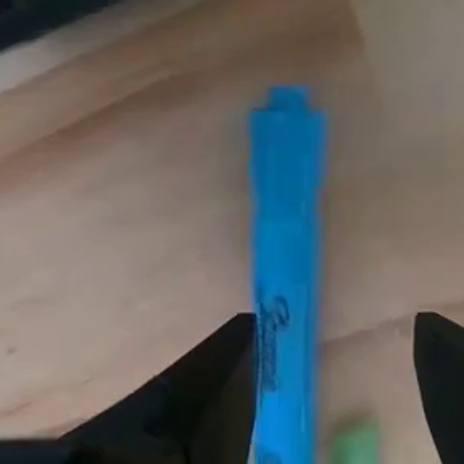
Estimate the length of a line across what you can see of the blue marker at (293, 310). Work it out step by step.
Physical size ≈ 1.6 cm
Edge pixels: (253, 309), (316, 311)
Size in the image = √((316 - 253)² + (311 - 309)²) = 63 px
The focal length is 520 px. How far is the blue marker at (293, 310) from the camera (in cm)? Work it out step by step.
Depth = focal length × physical size / size in the image = 520 × 1.6 / 63 = 13.2 cm
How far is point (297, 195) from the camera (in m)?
0.12
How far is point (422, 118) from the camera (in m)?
0.13
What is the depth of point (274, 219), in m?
0.12
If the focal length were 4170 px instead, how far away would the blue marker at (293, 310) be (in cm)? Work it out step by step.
Depth = focal length × physical size / size in the image = 4170 × 1.6 / 63 = 105.9 cm
